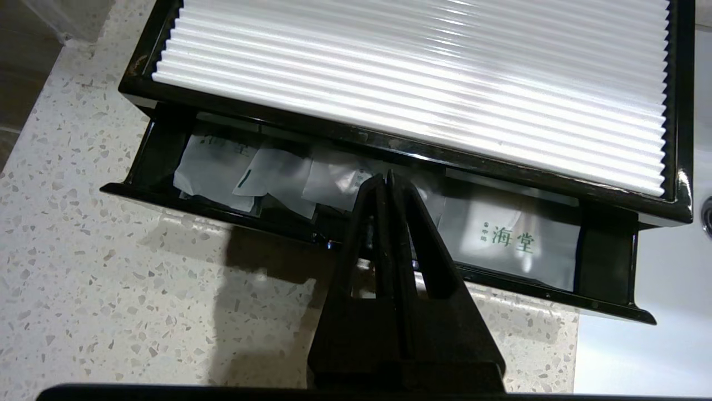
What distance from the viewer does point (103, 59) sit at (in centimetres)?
20.7

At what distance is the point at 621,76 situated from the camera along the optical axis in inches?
5.66

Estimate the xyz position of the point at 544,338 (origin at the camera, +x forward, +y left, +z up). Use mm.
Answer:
(184, -96, -67)

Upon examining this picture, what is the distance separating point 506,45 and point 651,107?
62mm

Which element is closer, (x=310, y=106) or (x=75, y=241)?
(x=310, y=106)

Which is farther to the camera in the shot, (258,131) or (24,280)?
(24,280)

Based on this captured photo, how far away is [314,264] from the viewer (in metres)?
0.187

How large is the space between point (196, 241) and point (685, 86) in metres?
0.230

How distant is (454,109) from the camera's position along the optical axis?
0.449 feet

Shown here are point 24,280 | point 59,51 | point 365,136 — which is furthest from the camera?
point 59,51

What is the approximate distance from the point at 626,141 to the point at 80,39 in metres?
0.281

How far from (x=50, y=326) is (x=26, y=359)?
0.054ft

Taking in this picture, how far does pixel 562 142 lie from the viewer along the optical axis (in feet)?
0.446

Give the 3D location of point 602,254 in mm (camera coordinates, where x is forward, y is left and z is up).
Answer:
(154, -106, -21)

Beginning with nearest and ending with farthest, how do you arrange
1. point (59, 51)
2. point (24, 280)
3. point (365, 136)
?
1. point (365, 136)
2. point (24, 280)
3. point (59, 51)

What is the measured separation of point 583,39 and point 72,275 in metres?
0.259

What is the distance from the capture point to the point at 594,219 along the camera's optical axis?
0.156 meters

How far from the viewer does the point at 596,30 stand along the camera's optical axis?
0.486 ft

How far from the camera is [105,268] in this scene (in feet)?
0.592

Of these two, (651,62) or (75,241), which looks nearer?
(651,62)

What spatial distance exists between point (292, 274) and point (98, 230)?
103mm

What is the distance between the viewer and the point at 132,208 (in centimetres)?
18.8

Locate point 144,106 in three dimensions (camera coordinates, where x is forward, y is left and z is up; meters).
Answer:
(0.141, 0.084, 0.040)
